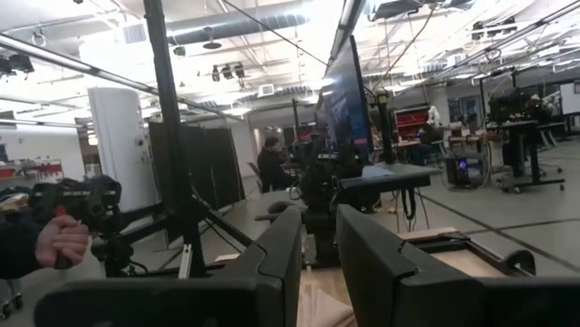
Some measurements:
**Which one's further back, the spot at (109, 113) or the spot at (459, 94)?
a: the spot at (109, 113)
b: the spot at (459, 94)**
b

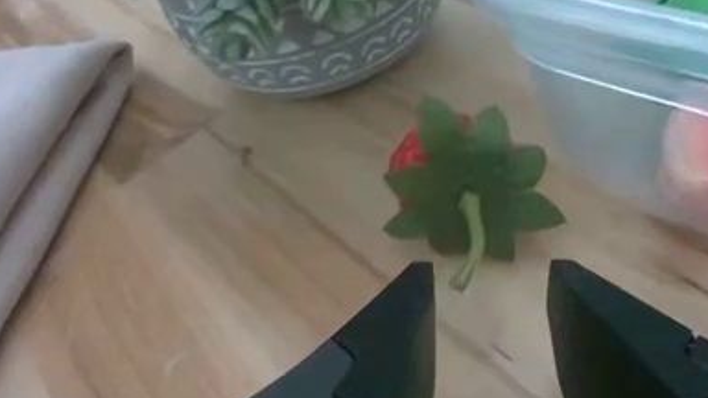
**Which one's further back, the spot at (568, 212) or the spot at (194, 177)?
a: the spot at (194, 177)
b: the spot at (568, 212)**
a

